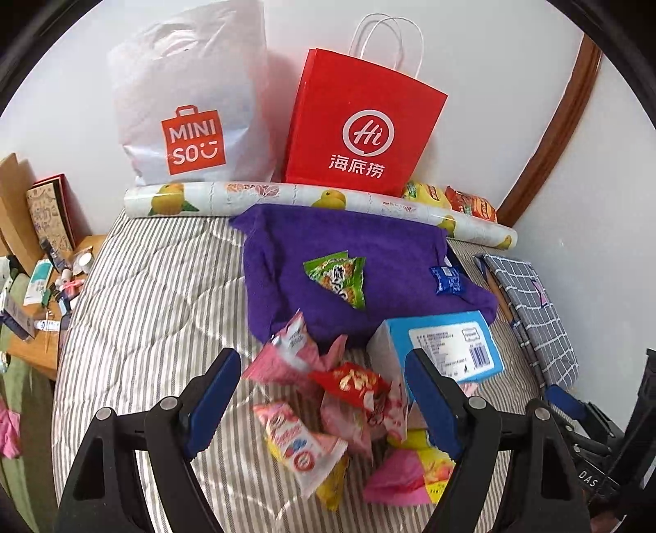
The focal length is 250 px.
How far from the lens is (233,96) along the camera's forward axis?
239 mm

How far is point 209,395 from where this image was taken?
0.249 ft

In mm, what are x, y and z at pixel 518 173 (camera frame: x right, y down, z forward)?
(599, -342, 544)

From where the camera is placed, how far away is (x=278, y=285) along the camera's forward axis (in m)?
0.298

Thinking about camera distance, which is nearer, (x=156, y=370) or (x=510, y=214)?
(x=156, y=370)

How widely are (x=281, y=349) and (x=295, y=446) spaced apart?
86 millimetres

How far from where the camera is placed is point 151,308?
24.1cm

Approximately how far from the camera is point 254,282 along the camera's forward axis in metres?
0.253

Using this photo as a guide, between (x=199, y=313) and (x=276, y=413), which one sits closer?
(x=276, y=413)

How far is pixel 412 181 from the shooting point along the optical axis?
21.29 inches

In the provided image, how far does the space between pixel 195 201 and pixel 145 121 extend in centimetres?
15.2

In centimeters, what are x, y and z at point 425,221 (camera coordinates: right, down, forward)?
(19.1, -11.8, 43.1)

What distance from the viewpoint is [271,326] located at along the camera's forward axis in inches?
8.88

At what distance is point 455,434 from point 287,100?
497mm

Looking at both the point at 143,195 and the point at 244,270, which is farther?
the point at 143,195

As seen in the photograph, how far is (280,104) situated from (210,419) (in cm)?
47.8

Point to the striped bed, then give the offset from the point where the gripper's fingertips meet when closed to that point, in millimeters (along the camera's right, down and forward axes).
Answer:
(156, 295), offset (-199, -22, 122)

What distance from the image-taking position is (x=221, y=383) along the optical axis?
0.087 meters
